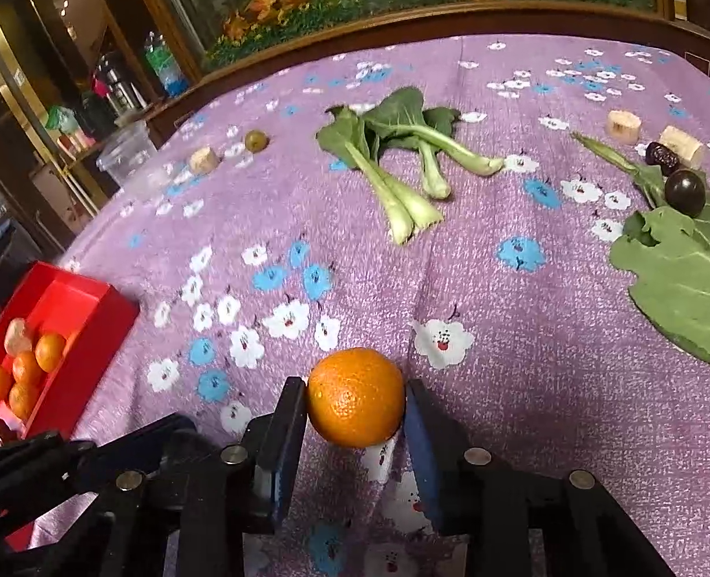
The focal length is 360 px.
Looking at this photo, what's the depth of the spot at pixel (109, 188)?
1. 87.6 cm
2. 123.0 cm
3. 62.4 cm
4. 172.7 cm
4.
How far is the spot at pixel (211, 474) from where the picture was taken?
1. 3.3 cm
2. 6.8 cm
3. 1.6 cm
2.
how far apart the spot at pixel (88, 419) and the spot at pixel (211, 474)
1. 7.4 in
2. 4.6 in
1.
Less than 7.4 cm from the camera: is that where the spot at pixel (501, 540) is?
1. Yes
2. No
1.
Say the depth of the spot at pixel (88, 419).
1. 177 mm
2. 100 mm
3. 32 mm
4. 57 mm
1.
